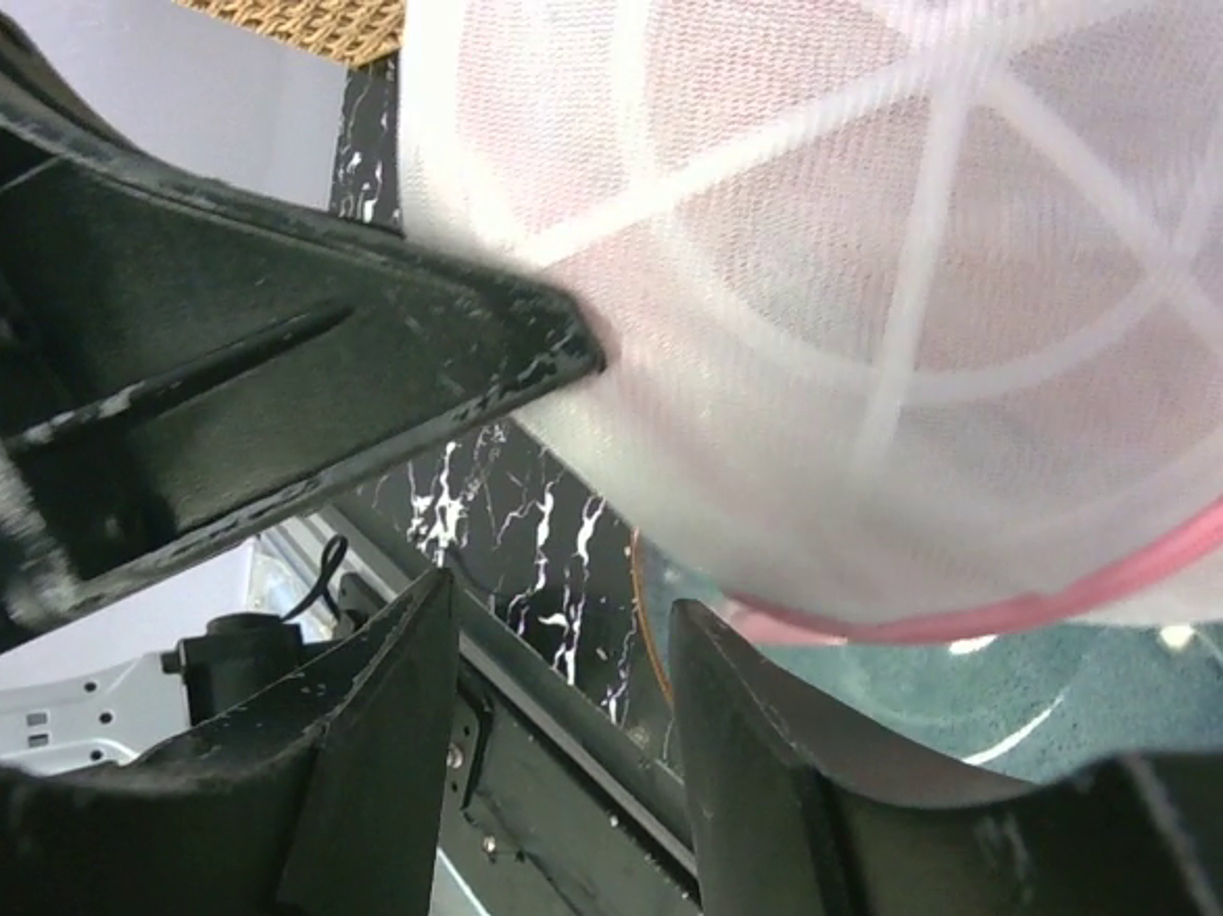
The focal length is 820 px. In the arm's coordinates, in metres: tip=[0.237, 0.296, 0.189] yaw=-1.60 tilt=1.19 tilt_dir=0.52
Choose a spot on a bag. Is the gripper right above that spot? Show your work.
Bag: pixel (890, 274)
Going straight down, the gripper lands at: (553, 616)
Gap right in the image ≈ 0.063 m
Gap up in the image ≈ 0.048 m
Image right, in the arm's axes = (cos(yaw), sin(yaw)) = (cos(-1.60), sin(-1.60)) = (-0.029, -1.000)
Image up, in the arm's axes = (-sin(yaw), cos(yaw)) = (1.000, -0.029)
Move = gap right × image right + gap up × image up = 0.063 × (-0.029, -1.000) + 0.048 × (1.000, -0.029) = (0.046, -0.064) m
New position = tip + move = (0.237, 0.296) + (0.046, -0.064) = (0.283, 0.232) m
Distance to move = √(0.046² + (-0.064)²) = 0.079 m
Lined up (within 0.02 m)? 0.079 ≥ 0.02, so no
